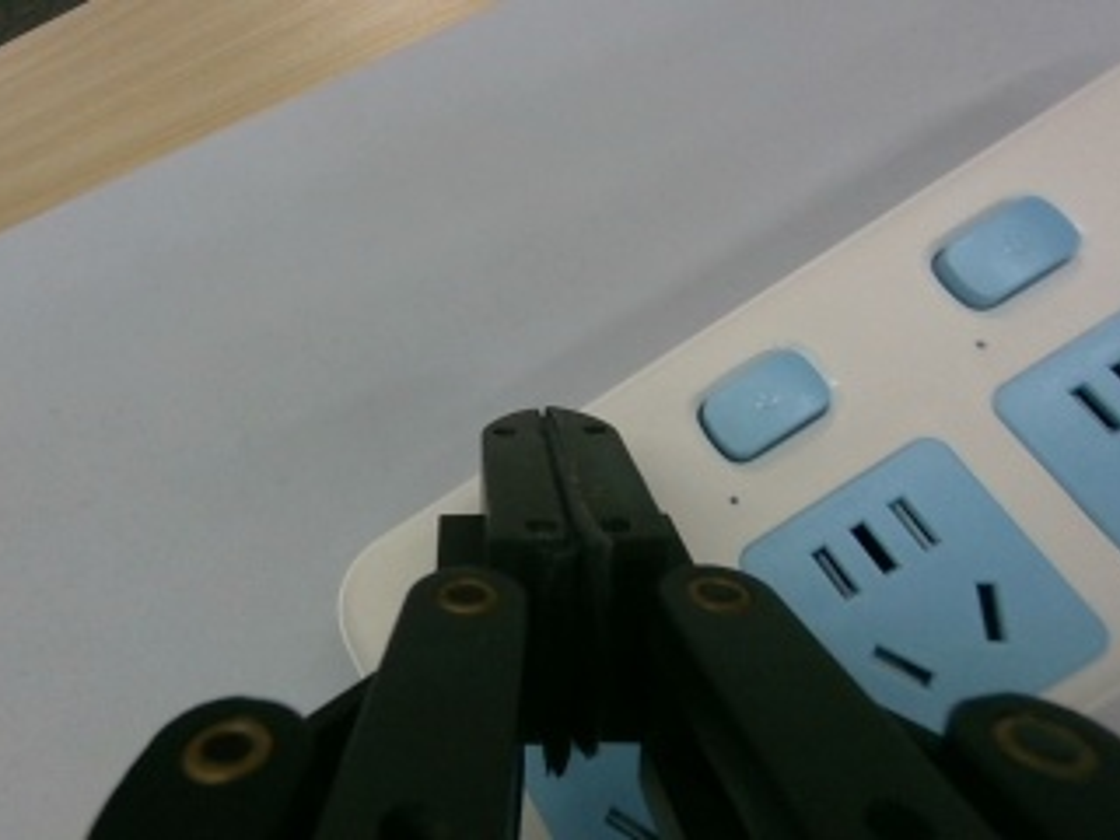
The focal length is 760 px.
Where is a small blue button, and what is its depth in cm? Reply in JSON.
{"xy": [995, 257], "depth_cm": 11.1}
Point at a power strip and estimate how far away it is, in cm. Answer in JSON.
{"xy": [929, 439], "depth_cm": 10.7}
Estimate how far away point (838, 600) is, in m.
0.104
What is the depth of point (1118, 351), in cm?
10.5
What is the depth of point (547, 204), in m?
0.167
